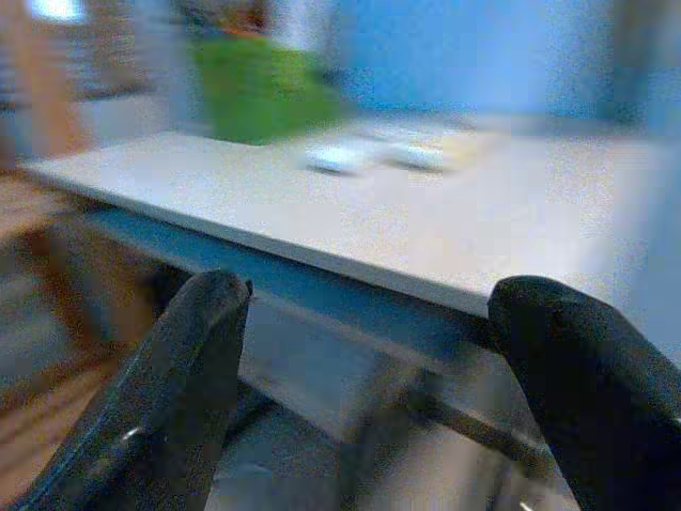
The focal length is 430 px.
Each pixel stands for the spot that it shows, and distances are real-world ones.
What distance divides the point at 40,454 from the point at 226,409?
0.947 m

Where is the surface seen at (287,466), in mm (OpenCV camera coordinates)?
(-113, 447, 919)

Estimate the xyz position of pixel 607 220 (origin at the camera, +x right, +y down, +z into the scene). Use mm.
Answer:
(162, -21, 260)

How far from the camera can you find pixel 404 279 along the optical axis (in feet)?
0.759

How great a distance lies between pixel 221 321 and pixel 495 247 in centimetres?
19.8

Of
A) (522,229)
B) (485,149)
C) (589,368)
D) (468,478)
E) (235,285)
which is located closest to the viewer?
(589,368)

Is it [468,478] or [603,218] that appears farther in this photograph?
[468,478]

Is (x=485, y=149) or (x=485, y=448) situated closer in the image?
(x=485, y=149)

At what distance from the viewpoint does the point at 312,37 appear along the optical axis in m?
0.542

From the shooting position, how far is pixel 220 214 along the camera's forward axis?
13.63 inches

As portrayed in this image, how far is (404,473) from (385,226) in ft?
2.395

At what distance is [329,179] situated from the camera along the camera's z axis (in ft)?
1.283

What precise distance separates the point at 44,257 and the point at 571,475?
93.7 cm

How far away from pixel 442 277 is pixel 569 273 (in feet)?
0.200

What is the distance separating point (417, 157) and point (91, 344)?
924 millimetres

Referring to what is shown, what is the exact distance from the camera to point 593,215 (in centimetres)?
26.8

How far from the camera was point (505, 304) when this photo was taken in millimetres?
94

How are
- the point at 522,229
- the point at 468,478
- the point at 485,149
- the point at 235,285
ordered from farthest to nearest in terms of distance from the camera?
the point at 468,478, the point at 485,149, the point at 522,229, the point at 235,285

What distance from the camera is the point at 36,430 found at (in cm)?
84.2

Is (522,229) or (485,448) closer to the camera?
(522,229)

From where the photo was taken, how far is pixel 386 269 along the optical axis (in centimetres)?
23.8

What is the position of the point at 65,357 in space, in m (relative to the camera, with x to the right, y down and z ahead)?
(-0.657, 0.244, 1.033)

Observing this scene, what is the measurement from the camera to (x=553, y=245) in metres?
0.239
